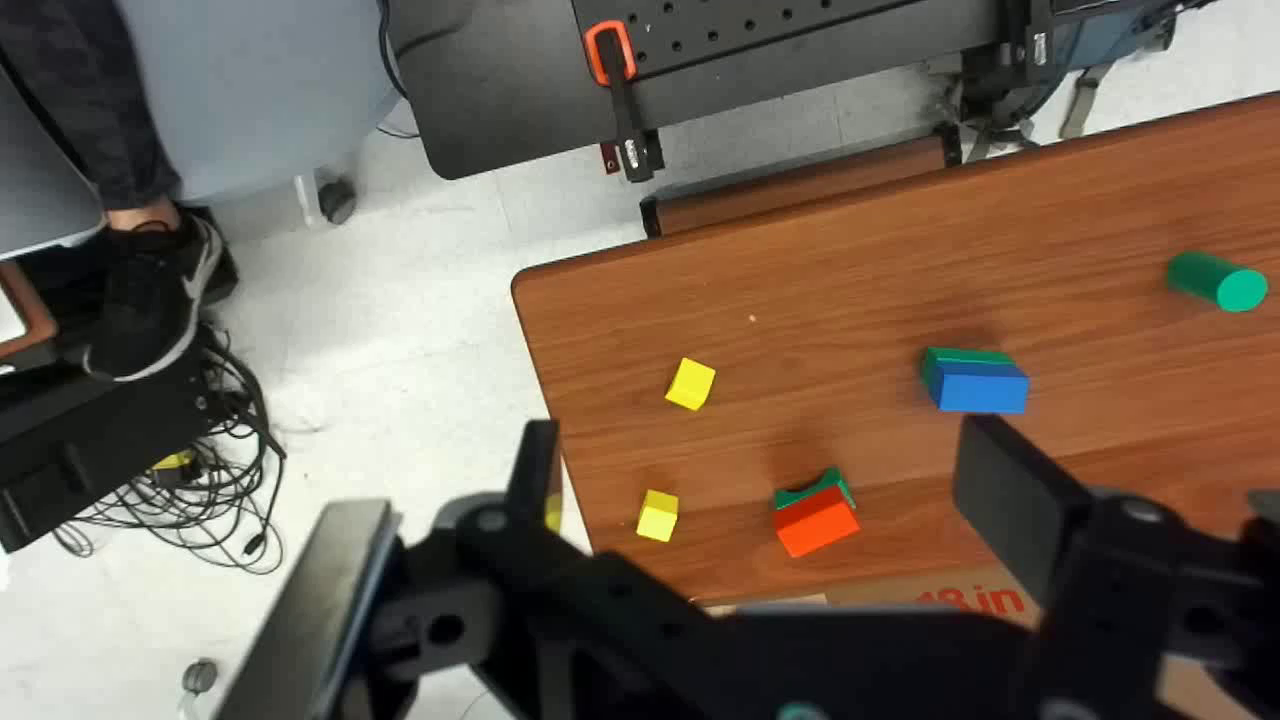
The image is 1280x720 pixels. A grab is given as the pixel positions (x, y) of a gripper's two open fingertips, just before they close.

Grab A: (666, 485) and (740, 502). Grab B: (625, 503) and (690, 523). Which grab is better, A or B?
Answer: B

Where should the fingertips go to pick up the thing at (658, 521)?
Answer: [[632, 507], [688, 520]]

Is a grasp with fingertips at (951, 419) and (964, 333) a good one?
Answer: Yes

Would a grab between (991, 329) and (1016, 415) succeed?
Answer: Yes

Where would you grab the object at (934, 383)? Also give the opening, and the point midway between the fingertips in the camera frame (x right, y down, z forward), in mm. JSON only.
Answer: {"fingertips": [[914, 361], [1034, 389]], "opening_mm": 89, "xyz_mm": [248, 10, 547]}

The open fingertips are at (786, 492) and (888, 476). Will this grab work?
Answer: No

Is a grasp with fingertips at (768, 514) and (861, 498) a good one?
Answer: Yes

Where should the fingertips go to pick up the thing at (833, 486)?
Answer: [[768, 525], [861, 491]]

